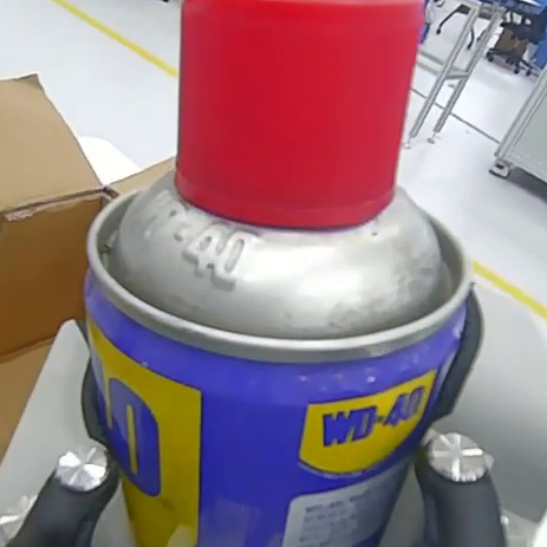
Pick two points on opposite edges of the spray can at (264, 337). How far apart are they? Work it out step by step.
Real span ≈ 5.8 cm
Edge pixels: (89, 337), (458, 337)
Apparent span = 458 - 89 = 369 px
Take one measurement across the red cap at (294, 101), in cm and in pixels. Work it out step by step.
Real span ≈ 3.1 cm
Edge pixels: (180, 94), (405, 109)
Apparent span = sqrt((405 - 180)^2 + (109 - 94)^2) = 225 px
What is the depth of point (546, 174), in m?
3.191
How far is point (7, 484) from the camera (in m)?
0.092
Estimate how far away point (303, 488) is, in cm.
8.6
